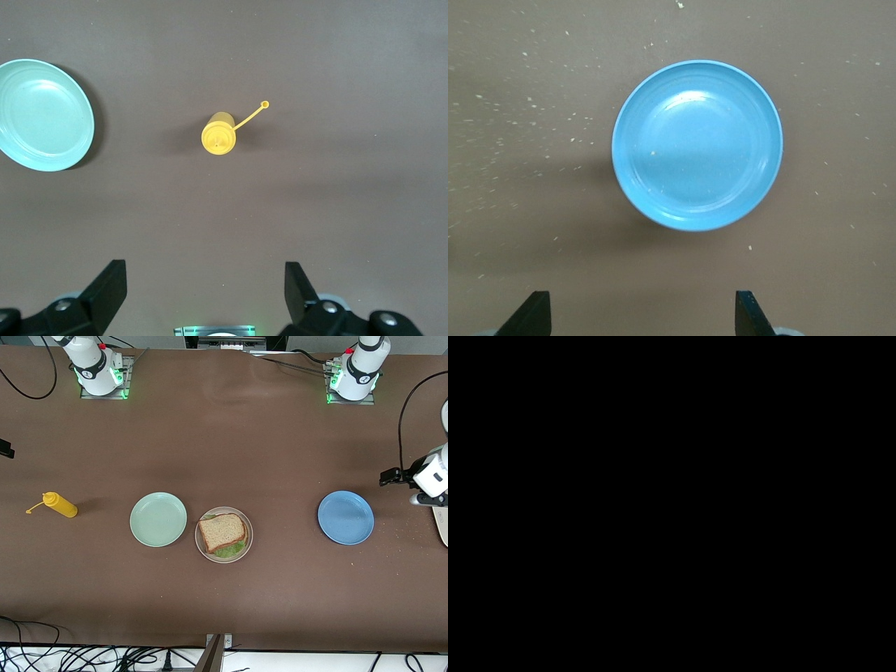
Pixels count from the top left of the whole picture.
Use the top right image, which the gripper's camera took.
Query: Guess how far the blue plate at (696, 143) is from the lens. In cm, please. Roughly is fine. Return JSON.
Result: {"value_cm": 38}
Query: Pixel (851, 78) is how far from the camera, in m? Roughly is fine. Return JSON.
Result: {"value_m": 0.39}
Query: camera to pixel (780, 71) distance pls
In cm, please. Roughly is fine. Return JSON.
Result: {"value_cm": 38}
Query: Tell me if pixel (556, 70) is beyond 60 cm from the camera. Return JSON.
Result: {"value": false}
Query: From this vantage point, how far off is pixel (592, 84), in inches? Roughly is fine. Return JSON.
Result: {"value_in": 14}
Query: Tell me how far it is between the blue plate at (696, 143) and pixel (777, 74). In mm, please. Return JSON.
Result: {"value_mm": 128}
